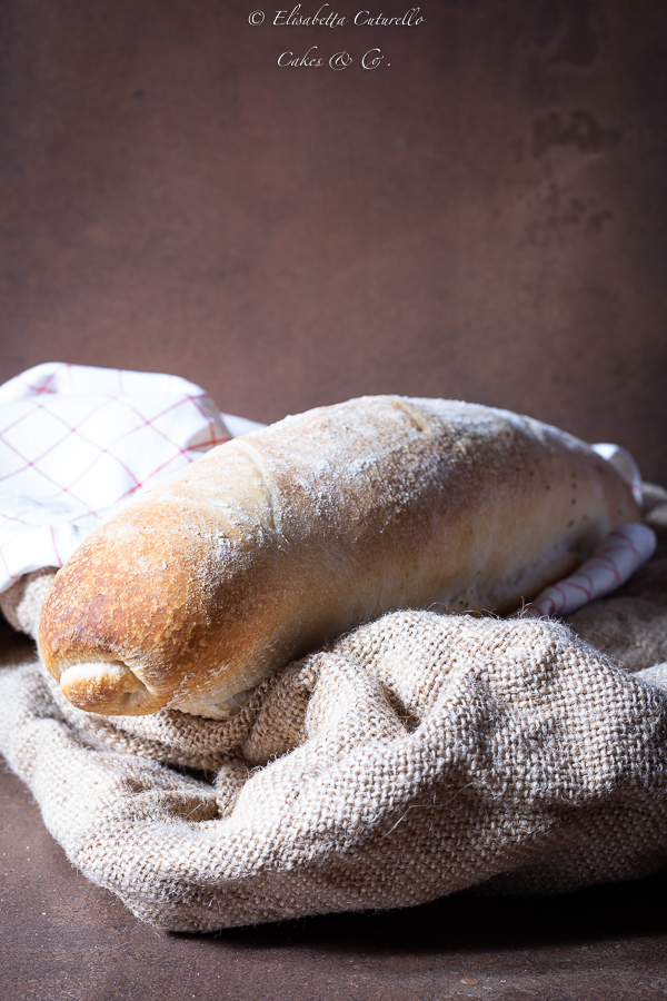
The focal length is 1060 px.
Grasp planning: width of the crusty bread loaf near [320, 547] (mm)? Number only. 100
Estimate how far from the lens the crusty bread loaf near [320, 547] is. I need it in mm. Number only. 478
